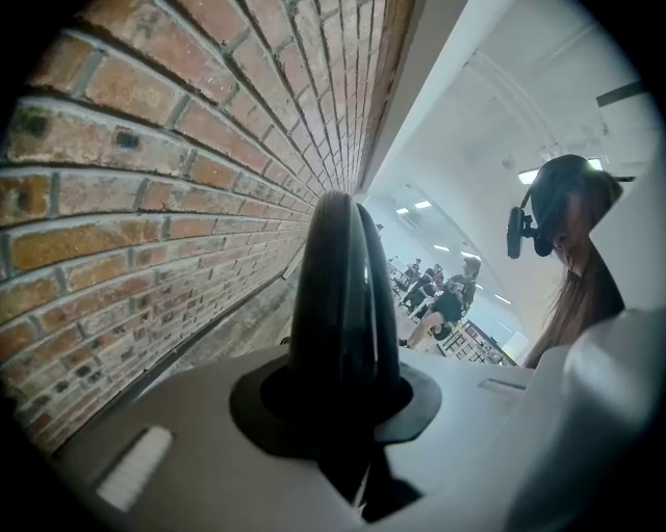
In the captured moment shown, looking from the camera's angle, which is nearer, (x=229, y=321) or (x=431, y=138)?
(x=229, y=321)

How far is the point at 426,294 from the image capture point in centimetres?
363.1

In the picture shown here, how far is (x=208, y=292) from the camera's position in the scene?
0.462 meters

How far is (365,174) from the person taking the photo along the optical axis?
168.1 cm

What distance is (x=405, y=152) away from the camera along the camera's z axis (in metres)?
2.201

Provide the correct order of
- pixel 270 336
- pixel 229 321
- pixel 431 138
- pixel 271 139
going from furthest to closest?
pixel 431 138 → pixel 270 336 → pixel 229 321 → pixel 271 139

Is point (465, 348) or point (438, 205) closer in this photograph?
point (438, 205)

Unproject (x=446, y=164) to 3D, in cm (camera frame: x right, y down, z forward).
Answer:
(203.2, -178.5, 210.1)

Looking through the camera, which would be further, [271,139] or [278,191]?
[278,191]

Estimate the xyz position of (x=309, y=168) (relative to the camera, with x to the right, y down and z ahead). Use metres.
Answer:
(-0.080, -0.365, 0.530)

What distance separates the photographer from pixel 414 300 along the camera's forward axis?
381.3 centimetres

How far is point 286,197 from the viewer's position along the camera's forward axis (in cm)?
54.4

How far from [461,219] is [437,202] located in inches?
23.69

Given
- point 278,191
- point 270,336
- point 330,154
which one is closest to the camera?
point 278,191

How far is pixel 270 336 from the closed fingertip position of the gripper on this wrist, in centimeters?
94.1

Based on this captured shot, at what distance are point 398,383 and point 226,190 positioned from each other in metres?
0.390

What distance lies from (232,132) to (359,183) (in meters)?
2.073

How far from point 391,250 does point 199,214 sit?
553.1cm

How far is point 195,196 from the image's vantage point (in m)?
0.212

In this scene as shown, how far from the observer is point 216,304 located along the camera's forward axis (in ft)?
1.911

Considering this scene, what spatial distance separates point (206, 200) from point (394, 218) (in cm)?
540.3

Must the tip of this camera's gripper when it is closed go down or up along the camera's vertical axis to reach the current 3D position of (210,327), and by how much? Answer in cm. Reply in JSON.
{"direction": "down", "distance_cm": 24.9}

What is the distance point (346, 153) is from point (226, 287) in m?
0.860

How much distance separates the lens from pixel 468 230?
2406 mm

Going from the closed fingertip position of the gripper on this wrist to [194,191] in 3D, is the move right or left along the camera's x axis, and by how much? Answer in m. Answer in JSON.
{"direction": "left", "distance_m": 0.242}

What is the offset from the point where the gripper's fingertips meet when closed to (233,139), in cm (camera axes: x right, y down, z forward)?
(-17.4, -27.0, 8.9)

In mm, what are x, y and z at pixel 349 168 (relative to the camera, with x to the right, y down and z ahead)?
(127, -684, 995)
